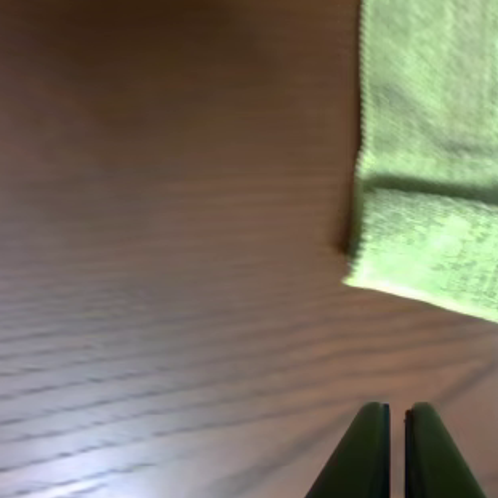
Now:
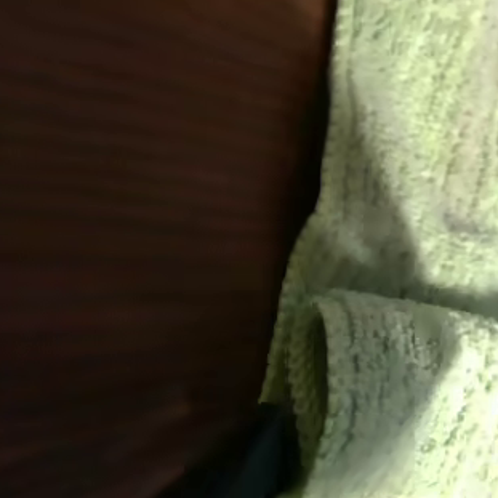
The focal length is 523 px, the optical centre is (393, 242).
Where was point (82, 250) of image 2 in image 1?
[275, 184]
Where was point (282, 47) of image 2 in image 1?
[343, 81]
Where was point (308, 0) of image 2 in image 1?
[353, 55]
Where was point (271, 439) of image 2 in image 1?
on the gripper
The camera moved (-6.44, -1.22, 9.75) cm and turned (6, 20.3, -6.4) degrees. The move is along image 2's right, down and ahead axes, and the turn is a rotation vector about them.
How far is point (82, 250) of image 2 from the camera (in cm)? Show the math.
In image 1: (275, 184)
Lens distortion: small
Without the rotation = (275, 184) rotated by (-6, -20.3, 6.4) degrees = (61, 208)
Parallax in y = 208 - 250 = -42 px
Pixels from centre = 208 - 242 = -34 px
Depth = (focal length * move down - pixels from centre * move ahead) / parallax = (523 * (-1.22) - (-34) * 9.75) / (-42) = (-638.06 - (-331.5)) / (-42) = -306.56 / (-42) = 7.3 cm
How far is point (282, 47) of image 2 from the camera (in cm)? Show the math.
In image 1: (343, 81)
Lens distortion: small
Without the rotation = (343, 81) rotated by (-6, -20.3, 6.4) degrees = (163, 112)
Parallax in x = 163 - 282 = -119 px
Pixels from centre = 163 - 393 = -230 px
Depth = (focal length * move right - pixels from centre * move ahead) / parallax = (523 * (-6.44) - (-230) * 9.75) / (-119) = (-3368.12 - (-2242.5)) / (-119) = -1125.62 / (-119) = 9.5 cm
